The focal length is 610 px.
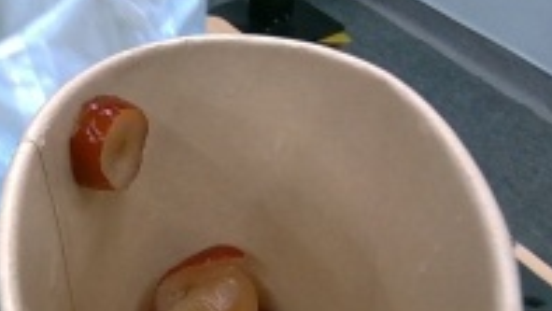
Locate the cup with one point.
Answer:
(256, 289)

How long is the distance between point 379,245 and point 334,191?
13 millimetres

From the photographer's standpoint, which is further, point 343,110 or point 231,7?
point 231,7

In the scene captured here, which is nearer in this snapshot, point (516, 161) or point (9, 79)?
point (9, 79)

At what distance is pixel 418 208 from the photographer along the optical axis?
3.77 inches

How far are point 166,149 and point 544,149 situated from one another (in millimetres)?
1503

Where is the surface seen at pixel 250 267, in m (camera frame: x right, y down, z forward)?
(-0.006, 0.026, 0.143)

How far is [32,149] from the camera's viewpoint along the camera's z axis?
0.08 metres

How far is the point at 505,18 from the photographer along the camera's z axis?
1.62 m

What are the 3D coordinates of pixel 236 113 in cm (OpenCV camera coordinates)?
(-0.7, -0.8, 11.2)

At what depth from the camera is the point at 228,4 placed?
181.5 cm

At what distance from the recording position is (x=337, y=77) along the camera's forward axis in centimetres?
10.0

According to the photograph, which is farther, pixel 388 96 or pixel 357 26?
pixel 357 26

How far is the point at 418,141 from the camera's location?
9.4 centimetres

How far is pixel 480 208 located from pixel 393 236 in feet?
0.07

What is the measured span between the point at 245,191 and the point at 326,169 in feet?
0.07

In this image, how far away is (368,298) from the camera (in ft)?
0.38

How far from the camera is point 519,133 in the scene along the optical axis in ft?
4.99
